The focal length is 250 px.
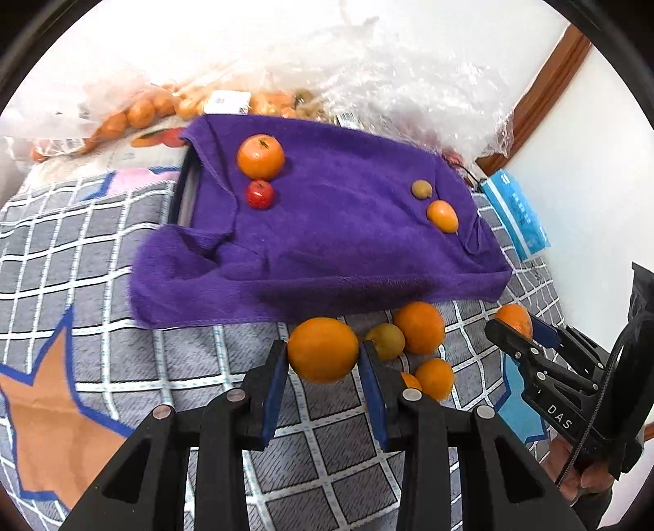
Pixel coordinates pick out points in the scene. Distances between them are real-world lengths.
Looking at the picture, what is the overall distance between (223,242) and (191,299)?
61 mm

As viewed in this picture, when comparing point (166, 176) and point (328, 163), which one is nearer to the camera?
point (166, 176)

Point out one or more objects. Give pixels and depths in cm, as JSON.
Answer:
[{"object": "greenish fruit", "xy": [422, 189], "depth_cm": 27.1}, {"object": "small red fruit", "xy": [259, 194], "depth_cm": 18.5}, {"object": "purple towel", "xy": [348, 244], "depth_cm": 20.9}, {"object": "smooth orange", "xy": [322, 350], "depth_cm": 10.5}]

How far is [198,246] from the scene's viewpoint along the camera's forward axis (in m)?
0.149

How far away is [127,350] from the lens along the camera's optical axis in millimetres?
116

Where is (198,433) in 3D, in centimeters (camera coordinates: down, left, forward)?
(4.8, 4.0, 6.3)

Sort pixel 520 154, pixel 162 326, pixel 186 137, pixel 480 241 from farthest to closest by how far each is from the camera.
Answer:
pixel 520 154 → pixel 480 241 → pixel 186 137 → pixel 162 326

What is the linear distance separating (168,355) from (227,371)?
40 mm

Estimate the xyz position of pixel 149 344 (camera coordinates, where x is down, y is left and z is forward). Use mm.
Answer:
(37, 106, 125)

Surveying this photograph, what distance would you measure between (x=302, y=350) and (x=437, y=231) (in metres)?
0.219

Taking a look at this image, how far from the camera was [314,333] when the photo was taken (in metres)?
0.108

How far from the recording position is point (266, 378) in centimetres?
8.8

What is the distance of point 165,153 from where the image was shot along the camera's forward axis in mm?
203

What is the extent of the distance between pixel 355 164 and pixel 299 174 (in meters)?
0.079

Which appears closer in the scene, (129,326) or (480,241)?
(129,326)

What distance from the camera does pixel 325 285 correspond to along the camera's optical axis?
14.8cm

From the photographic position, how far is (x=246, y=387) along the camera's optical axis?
3.25 inches

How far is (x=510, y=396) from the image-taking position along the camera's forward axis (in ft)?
0.616
